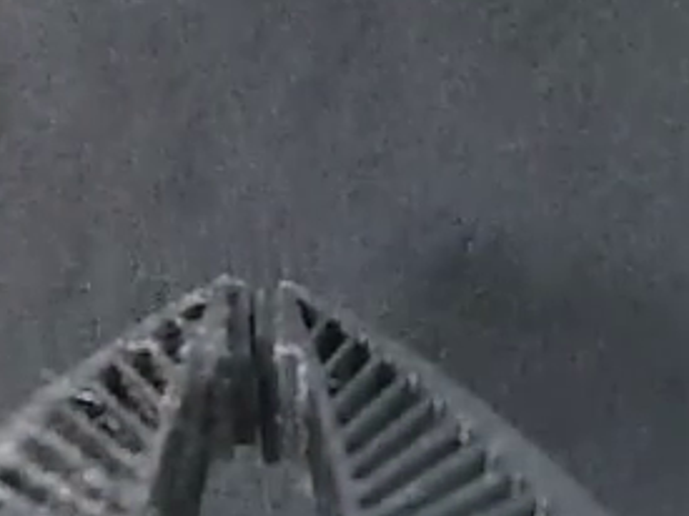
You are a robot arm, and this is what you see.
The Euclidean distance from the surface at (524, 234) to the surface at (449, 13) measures 33 mm.
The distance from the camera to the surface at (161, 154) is 155 mm.
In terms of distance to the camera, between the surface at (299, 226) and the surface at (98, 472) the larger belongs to the surface at (299, 226).
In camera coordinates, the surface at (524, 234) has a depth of 153 mm.
